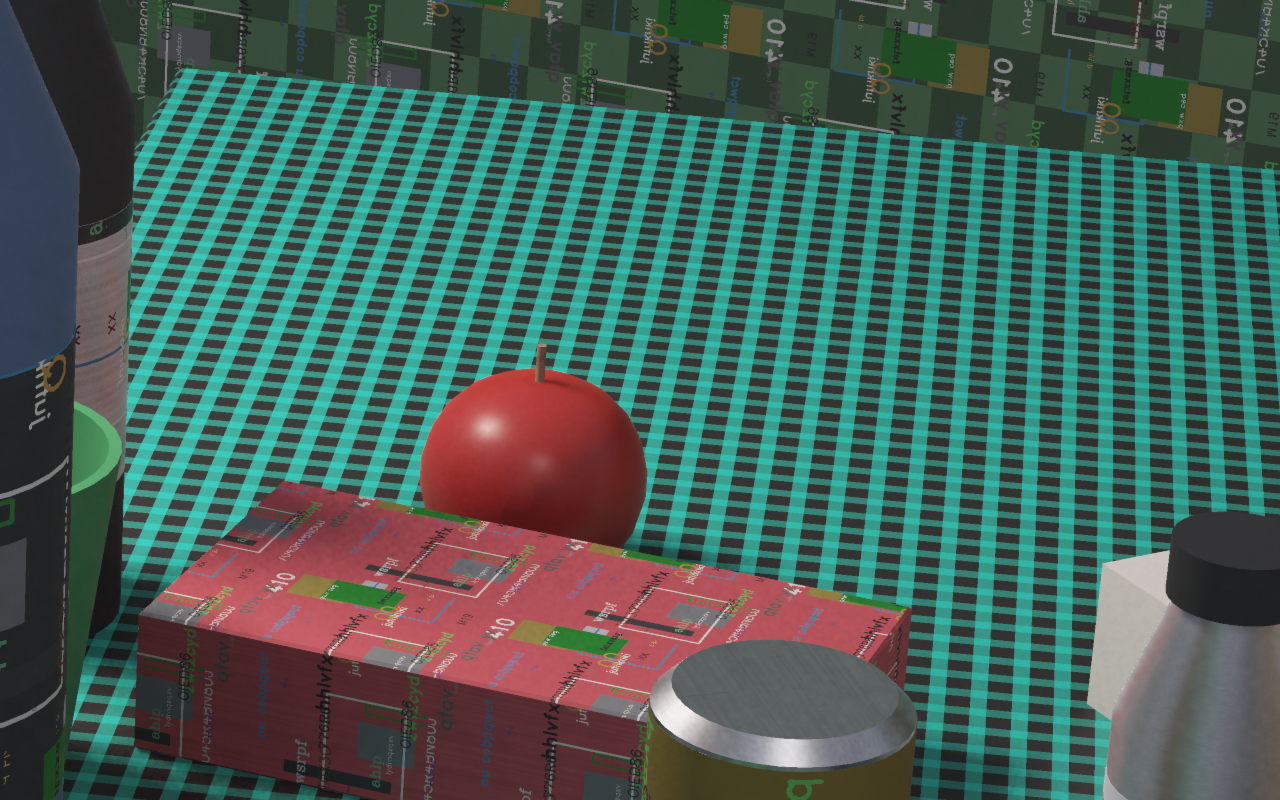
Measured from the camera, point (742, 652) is one hundred one centimetres away.
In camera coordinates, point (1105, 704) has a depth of one hundred thirty-one centimetres.
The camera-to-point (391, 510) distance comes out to one hundred thirty centimetres.
